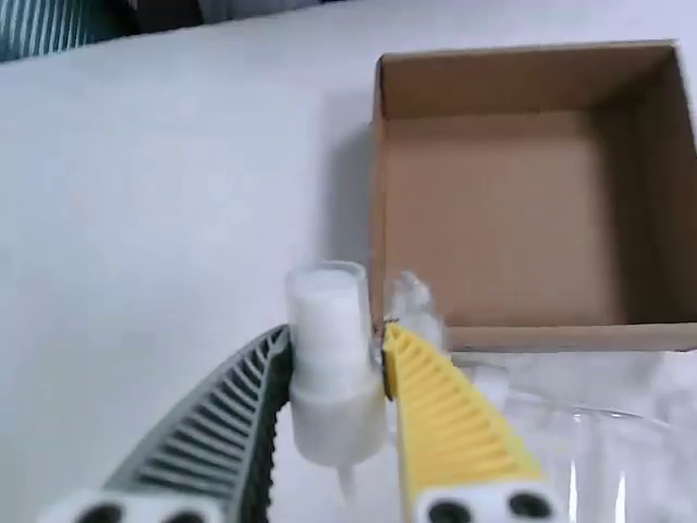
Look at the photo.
[INFO] sensor-to-spot at (511, 287) distance: 28 cm.
[INFO] 3D dist the spot at (686, 438) to the spot at (525, 275): 11 cm.
[INFO] closer to viewer the spot at (686, 438) vs the spot at (254, 141): The spot at (686, 438).
[INFO] lens-to-spot at (212, 235) distance: 31 cm.
[INFO] lens-to-spot at (66, 488) distance: 27 cm.
[INFO] viewer distance to the spot at (525, 275): 28 cm.
